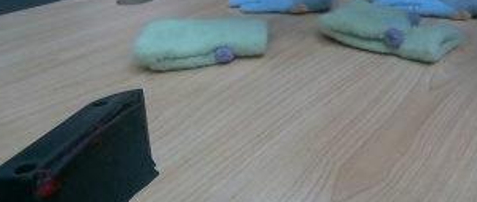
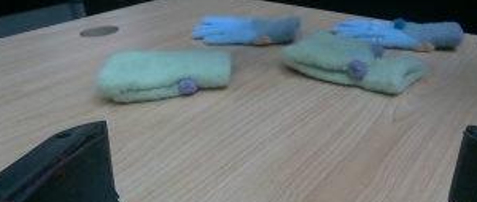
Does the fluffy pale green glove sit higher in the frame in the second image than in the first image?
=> no
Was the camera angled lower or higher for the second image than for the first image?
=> higher
